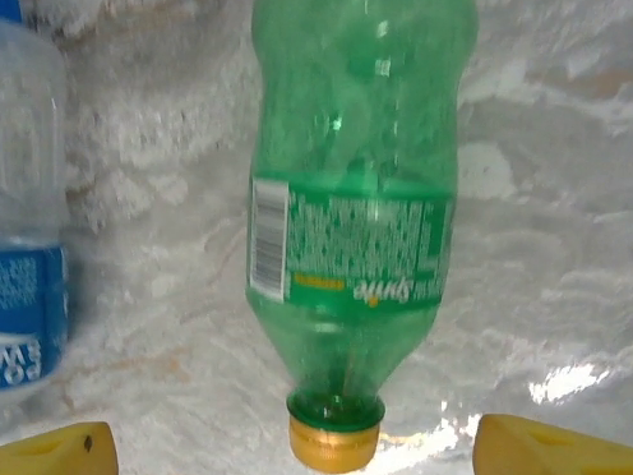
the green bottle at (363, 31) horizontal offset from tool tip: Right: 18 millimetres
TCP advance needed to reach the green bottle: 69 millimetres
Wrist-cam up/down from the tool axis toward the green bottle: Up
